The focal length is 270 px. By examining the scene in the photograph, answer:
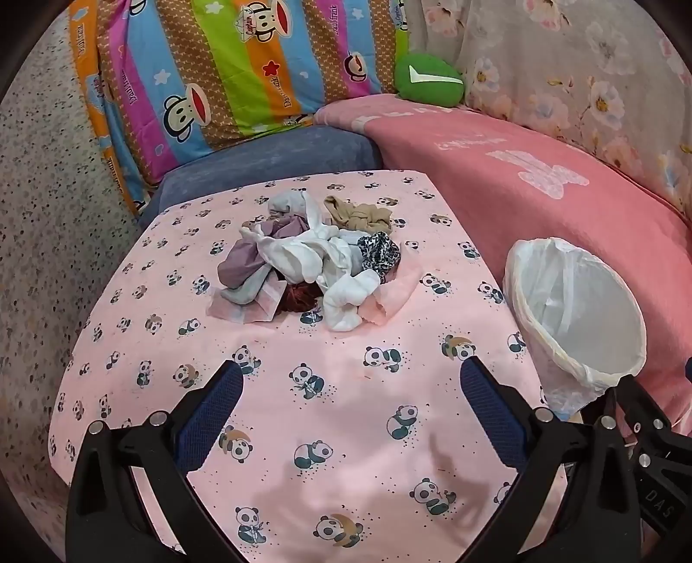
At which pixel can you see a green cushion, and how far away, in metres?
(428,80), 0.944 metres

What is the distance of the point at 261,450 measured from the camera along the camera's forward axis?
184 mm

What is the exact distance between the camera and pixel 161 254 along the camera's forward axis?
401mm

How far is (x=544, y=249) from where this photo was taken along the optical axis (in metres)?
0.32

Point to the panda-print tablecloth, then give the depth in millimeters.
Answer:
(303,390), 225 millimeters

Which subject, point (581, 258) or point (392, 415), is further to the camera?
point (581, 258)

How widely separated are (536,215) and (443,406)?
0.38m

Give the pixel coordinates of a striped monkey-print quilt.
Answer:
[225, 69]

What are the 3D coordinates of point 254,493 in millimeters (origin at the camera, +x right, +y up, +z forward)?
(-80, -171, 157)

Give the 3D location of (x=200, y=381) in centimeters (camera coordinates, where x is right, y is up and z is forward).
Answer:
(-15.7, -10.1, 23.1)

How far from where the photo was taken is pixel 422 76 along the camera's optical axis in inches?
37.14

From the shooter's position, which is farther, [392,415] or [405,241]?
[405,241]

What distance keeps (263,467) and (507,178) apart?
574 mm

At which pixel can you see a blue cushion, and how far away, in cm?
(268, 156), 73.2 cm

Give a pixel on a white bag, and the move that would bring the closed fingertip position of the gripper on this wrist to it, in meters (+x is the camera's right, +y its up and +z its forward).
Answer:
(575, 312), offset (0.399, -0.016, 0.218)

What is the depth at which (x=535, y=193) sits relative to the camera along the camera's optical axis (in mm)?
385

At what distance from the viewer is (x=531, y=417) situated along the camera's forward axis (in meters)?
0.06

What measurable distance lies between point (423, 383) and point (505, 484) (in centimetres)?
12.4

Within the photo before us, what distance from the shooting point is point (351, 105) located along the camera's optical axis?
926 mm

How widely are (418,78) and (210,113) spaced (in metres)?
0.92

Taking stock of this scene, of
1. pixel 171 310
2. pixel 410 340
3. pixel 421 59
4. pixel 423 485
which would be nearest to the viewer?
pixel 423 485

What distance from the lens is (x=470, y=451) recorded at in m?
0.17
